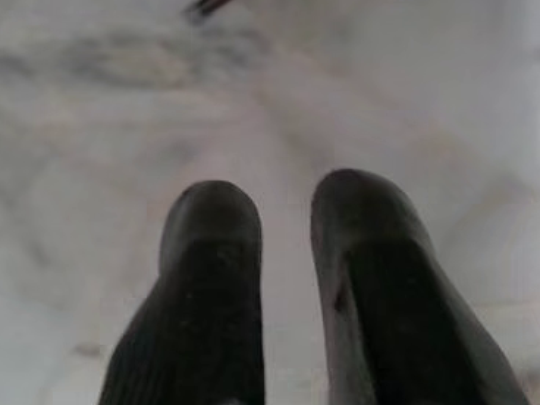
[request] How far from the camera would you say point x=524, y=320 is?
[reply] 67.5 cm
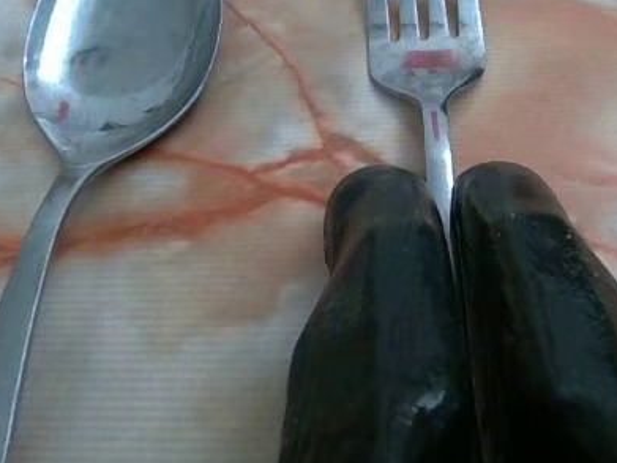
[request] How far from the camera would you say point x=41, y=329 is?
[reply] 10.4 cm
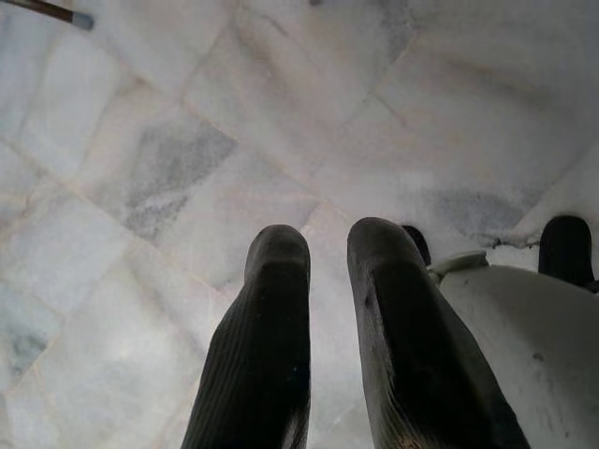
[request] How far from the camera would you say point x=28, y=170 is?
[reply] 77.5 cm
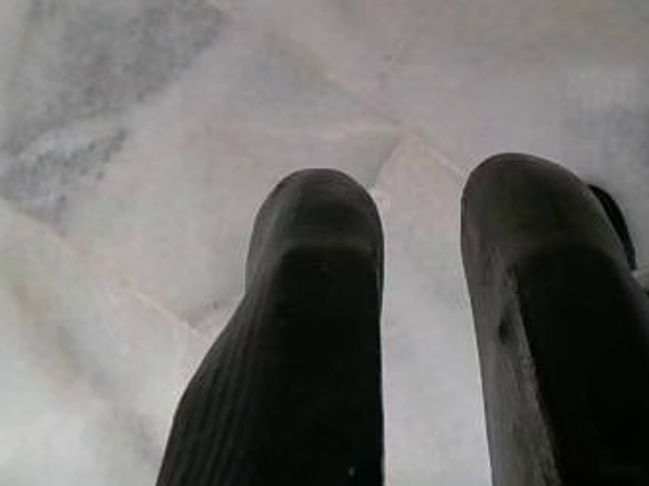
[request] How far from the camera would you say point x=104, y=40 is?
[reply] 71.0 cm
